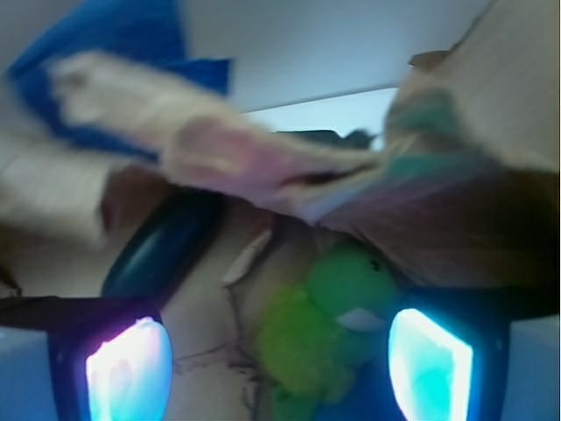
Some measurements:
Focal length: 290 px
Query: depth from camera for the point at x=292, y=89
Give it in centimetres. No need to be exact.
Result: 14 centimetres.
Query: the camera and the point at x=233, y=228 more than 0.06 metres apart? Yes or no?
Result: Yes.
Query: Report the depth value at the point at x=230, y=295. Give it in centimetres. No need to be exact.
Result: 13 centimetres.
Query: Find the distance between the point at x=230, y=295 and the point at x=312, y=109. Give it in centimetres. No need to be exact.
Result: 10 centimetres.
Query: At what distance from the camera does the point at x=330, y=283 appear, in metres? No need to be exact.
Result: 0.10 metres.
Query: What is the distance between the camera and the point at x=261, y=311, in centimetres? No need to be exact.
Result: 13 centimetres.
